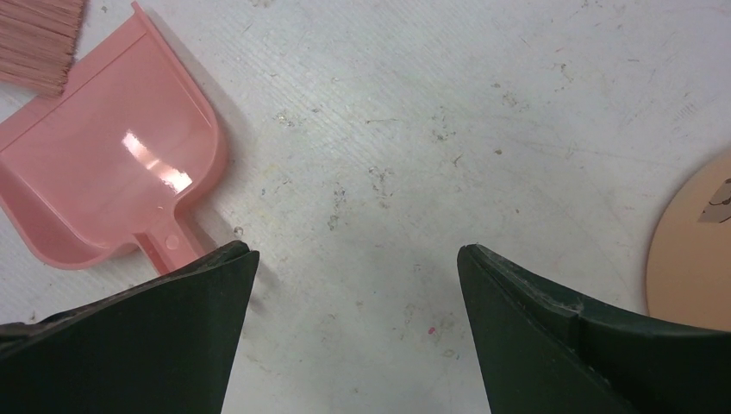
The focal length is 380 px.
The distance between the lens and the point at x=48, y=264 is 25.0 cm.
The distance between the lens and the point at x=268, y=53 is 25.1 cm.
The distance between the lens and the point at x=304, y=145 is 25.3 cm.
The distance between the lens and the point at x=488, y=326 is 11.7 cm.
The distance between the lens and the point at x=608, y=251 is 26.0 cm.
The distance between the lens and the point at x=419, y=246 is 25.7 cm.
